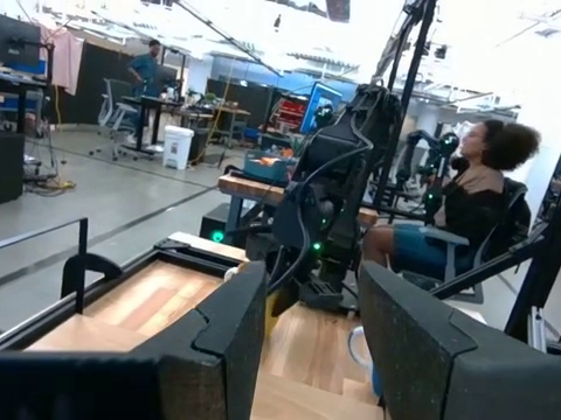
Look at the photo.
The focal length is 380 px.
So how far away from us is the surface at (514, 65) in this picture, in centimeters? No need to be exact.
441
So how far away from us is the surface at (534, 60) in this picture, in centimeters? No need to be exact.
434
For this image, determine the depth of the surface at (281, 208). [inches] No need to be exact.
18
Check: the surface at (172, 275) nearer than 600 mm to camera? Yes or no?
no
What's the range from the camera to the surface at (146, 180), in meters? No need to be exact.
4.69
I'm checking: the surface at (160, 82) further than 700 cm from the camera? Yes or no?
no
